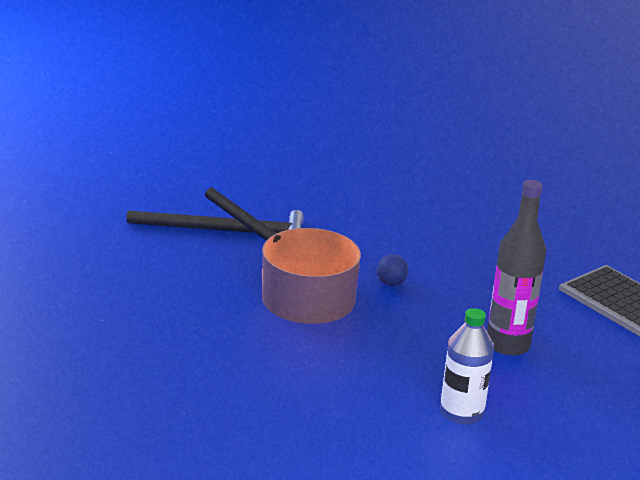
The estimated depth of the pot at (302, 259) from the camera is 8 feet.
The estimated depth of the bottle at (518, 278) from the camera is 7 feet.
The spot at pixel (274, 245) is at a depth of 8 feet.
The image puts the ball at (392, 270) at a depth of 8 feet.
